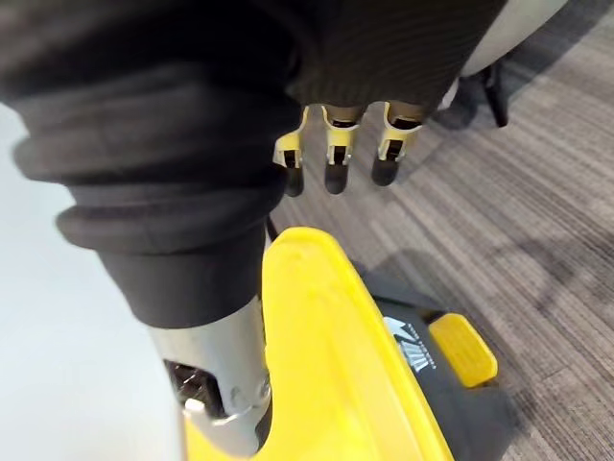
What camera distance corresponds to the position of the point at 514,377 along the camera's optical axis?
0.473 m

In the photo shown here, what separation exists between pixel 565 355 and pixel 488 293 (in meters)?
0.136

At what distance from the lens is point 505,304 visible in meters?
0.509

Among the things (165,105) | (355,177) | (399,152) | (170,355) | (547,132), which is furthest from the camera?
(355,177)

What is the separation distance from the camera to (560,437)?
417 mm

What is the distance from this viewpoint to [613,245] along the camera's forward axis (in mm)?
436

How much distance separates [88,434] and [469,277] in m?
0.650

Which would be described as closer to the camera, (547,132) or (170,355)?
(170,355)

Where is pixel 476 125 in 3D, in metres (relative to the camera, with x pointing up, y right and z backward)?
(0.255, 0.386, -0.632)

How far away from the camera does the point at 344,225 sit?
0.807m

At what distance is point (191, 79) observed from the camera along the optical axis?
0.038 meters

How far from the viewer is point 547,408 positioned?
1.431ft

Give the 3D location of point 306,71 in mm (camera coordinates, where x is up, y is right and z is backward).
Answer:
(34, 1, -57)

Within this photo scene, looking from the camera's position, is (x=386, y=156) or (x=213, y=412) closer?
(x=213, y=412)

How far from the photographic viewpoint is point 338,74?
6.1 centimetres

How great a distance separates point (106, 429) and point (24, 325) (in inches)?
7.38

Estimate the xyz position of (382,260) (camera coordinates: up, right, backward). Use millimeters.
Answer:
(-45, 200, -697)

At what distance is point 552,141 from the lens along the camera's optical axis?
0.531 metres

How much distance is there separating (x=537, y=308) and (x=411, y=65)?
1.891ft

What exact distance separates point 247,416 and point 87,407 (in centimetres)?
44.3

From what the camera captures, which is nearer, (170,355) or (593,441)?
(170,355)

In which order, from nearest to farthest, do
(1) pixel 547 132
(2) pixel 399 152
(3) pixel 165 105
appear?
1. (3) pixel 165 105
2. (2) pixel 399 152
3. (1) pixel 547 132

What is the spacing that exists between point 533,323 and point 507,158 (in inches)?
12.40
